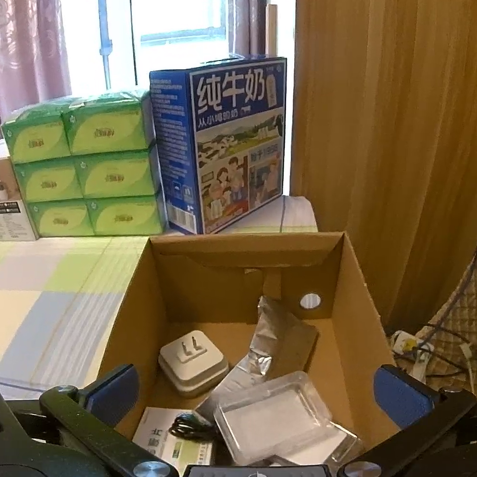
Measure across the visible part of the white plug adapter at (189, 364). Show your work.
True size ≈ 6.1 cm
Endpoints: (169, 379), (215, 346)
Size in the image = √((215 − 169)² + (379 − 346)²) = 57 px
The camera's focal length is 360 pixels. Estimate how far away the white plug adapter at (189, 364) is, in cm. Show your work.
Distance = focal length × true size / size in the image = 360 × 6.1 / 57 = 38.5 cm
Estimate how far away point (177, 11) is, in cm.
225.2
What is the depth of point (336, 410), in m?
0.350
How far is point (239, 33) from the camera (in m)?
1.103
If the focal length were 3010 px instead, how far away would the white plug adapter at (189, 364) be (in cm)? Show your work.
Distance = focal length × true size / size in the image = 3010 × 6.1 / 57 = 322.1 cm
